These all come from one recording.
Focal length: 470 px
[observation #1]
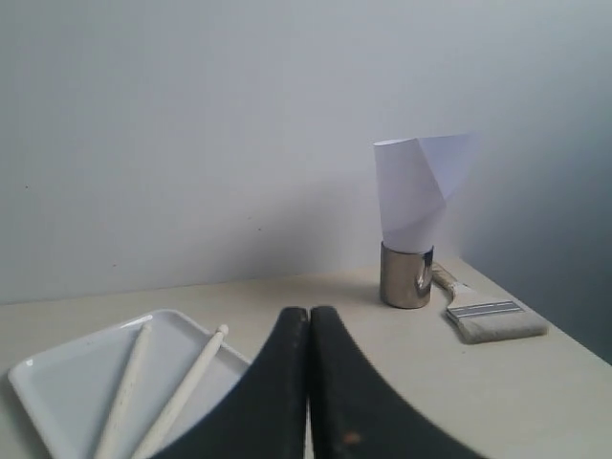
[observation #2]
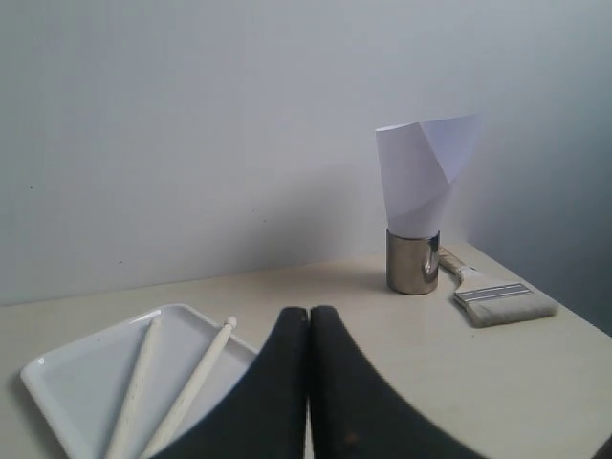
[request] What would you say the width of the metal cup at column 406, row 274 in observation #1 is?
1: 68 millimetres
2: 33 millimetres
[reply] 1
